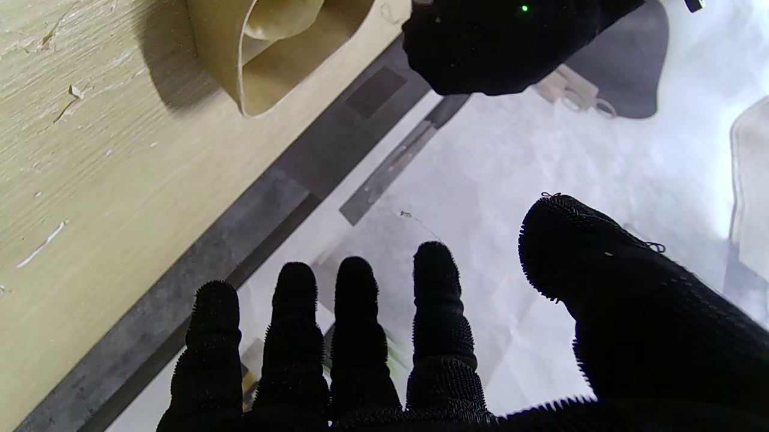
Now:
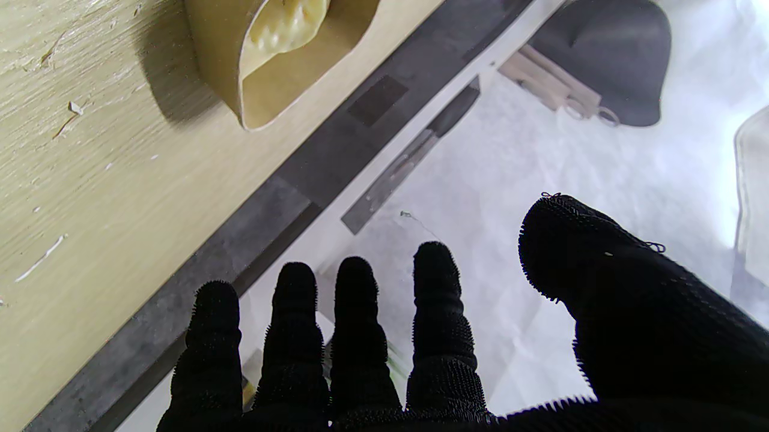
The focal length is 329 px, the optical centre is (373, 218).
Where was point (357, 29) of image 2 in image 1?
[354, 16]
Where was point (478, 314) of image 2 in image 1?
[475, 303]
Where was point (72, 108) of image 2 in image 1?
[73, 91]
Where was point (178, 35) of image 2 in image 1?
[177, 19]
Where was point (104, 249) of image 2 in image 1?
[105, 237]
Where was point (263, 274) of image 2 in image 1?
[262, 264]
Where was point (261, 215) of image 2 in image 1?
[260, 205]
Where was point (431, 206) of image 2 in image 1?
[429, 197]
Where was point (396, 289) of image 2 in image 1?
[395, 279]
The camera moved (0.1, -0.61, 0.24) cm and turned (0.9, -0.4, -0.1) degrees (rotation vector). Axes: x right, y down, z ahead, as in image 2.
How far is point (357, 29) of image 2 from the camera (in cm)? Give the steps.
In image 1: (354, 16)
Lens distortion: small
With the camera's turn undone = (354, 16) rotated by (-0.9, 0.4, 0.1) degrees = (357, 23)
Shift in y = 23 - 29 = -6 px, too small to triangulate
Estimated depth ≈ 29.2 cm
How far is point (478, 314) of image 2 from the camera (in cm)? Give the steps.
In image 1: (475, 303)
Lens distortion: small
With the camera's turn undone = (475, 303) rotated by (-0.9, 0.4, 0.1) degrees = (478, 309)
Shift in y = 309 - 314 = -5 px, too small to triangulate
Estimated depth ≈ 48.0 cm
